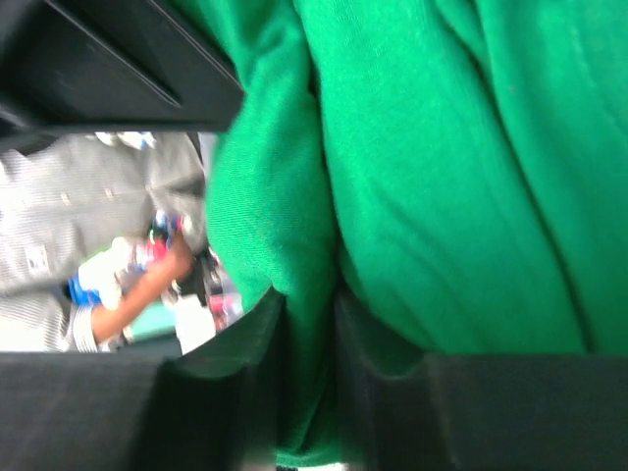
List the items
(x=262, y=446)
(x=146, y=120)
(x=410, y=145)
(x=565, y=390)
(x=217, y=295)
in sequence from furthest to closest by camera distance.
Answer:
(x=217, y=295), (x=146, y=120), (x=410, y=145), (x=262, y=446), (x=565, y=390)

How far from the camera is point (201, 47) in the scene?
5.26 inches

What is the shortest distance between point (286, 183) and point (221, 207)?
0.03 metres

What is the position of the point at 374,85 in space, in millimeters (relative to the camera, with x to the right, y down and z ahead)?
(16, -42, 104)

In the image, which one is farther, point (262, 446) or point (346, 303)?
point (346, 303)

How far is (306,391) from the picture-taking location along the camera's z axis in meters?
0.12

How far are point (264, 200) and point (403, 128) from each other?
4.5 centimetres

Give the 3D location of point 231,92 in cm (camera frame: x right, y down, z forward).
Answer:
(-3.1, -5.5, 14.4)

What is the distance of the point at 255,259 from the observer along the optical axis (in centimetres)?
12.1

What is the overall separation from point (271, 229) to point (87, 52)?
9.0 centimetres

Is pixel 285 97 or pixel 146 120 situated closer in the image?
pixel 285 97

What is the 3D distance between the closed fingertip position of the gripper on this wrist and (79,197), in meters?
0.98

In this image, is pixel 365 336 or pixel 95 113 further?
pixel 95 113

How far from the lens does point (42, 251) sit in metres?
0.94

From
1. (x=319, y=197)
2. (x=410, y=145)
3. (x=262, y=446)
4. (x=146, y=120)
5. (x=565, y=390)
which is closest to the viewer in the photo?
(x=565, y=390)

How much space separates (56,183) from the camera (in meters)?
0.91

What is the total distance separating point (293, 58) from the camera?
4.75 inches

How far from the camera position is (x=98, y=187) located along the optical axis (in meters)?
0.94

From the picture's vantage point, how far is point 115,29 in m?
0.13

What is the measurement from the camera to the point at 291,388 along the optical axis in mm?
119

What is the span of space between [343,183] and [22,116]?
0.11 metres

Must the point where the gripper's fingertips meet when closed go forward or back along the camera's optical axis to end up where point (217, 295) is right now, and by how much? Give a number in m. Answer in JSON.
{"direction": "forward", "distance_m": 0.657}

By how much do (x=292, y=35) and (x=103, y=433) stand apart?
121 mm

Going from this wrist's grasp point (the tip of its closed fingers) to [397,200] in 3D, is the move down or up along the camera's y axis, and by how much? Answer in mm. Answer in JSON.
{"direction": "up", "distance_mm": 30}

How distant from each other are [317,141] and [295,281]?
0.146 ft

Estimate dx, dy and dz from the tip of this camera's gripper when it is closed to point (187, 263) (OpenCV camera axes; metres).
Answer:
(-0.322, 0.041, 0.834)

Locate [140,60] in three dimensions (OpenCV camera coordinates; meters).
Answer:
(-0.062, -0.064, 0.135)
